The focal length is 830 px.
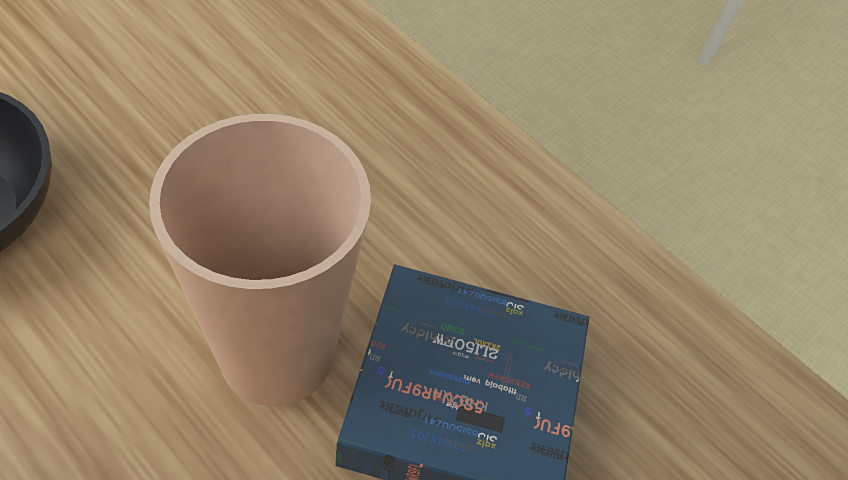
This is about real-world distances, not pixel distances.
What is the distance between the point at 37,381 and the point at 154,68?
0.574ft

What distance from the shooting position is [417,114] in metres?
0.427

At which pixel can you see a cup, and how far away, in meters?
(264, 229), 0.312 meters

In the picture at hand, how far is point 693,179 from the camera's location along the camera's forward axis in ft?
4.945

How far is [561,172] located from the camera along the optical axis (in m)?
0.416

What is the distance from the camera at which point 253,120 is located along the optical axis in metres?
0.269

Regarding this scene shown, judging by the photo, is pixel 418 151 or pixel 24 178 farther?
pixel 418 151

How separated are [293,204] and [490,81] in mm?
1334

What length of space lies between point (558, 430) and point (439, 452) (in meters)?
0.046

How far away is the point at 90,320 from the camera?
13.55 inches

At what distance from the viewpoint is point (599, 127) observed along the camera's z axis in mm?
1554

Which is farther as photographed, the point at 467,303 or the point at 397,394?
the point at 467,303

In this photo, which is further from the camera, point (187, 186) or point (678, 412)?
point (678, 412)

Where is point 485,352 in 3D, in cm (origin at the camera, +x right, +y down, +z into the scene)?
(2.4, 4.4, 32.5)

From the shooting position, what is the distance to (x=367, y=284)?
0.368m

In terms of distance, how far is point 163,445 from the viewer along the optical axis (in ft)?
1.045

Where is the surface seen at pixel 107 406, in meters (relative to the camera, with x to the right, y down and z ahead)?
(-0.124, 0.065, 0.325)

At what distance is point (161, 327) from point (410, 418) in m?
0.116
